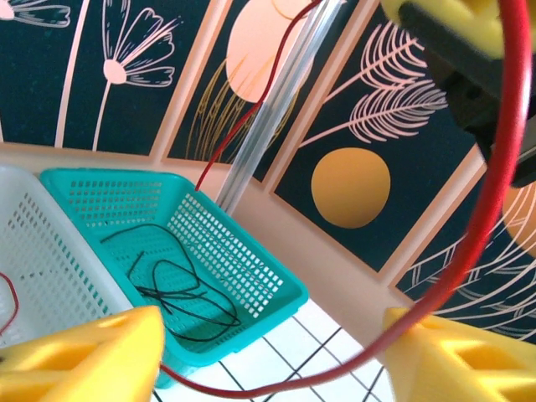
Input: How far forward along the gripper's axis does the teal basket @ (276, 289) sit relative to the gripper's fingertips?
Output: Estimated 341 mm.
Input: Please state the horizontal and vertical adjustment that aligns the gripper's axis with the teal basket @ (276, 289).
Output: It's 13 mm right and 284 mm down.
